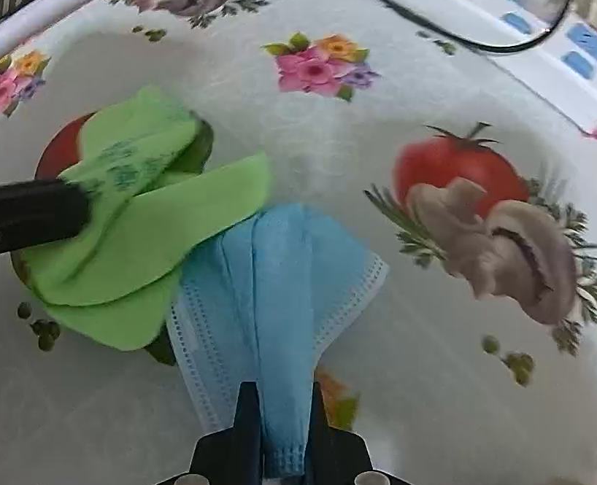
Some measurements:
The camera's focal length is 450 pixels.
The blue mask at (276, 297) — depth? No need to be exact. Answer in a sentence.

Its depth is about 12 centimetres.

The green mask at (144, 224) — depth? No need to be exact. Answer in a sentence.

Its depth is about 14 centimetres.

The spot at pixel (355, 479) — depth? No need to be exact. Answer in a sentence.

Its depth is about 8 centimetres.

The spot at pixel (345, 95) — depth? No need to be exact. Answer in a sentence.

Its depth is about 21 centimetres.

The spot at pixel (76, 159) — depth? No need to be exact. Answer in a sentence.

Its depth is about 19 centimetres.

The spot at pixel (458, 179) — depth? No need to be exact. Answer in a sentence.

Its depth is about 19 centimetres.

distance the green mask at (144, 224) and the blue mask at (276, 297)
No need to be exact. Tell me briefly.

About 6 centimetres.

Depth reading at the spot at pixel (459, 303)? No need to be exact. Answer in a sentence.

The depth is 16 centimetres.

